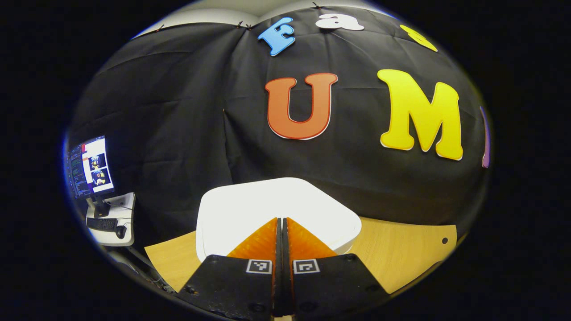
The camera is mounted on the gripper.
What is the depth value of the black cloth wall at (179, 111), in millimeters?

About 521mm from the camera.

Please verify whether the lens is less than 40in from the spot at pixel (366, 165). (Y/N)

Y

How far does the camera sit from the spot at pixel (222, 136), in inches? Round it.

28in from the camera.

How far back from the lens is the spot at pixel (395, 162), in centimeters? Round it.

Its depth is about 35cm.

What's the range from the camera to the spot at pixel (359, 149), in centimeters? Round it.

41cm from the camera.

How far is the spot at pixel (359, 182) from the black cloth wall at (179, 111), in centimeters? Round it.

Just about 87cm.

